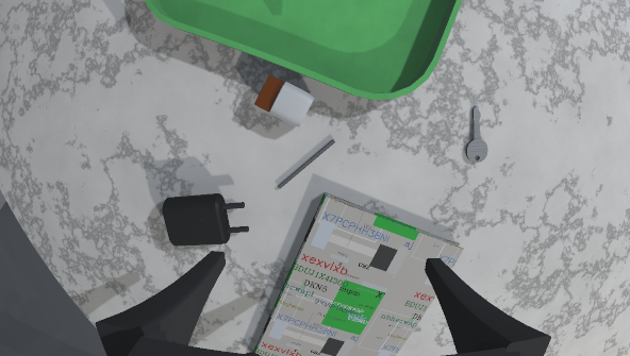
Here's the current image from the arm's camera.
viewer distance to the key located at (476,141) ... 24 centimeters.
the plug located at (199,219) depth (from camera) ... 24 centimeters.
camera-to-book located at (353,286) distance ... 26 centimeters.
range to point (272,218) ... 26 centimeters.
